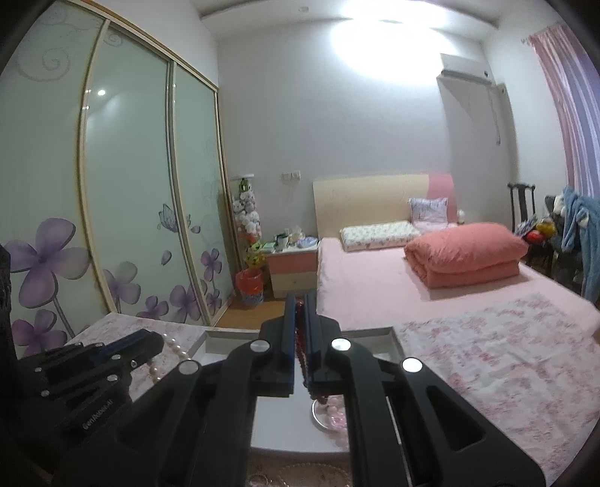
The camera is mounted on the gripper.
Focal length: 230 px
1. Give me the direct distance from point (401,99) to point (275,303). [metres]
2.386 metres
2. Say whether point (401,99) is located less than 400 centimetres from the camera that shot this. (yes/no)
Yes
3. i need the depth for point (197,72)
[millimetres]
1512 millimetres
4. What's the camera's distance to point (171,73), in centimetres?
118.2 centimetres
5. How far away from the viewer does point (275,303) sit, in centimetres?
203.5 centimetres
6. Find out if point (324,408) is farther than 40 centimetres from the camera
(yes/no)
No
